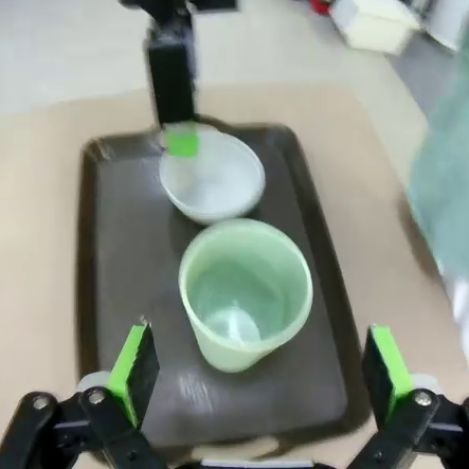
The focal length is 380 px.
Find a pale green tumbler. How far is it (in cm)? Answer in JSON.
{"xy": [252, 270], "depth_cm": 32.2}
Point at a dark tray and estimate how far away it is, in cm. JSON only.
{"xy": [304, 395], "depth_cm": 36.1}
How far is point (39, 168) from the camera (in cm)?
46.5
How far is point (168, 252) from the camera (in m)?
0.427
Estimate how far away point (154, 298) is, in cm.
39.8
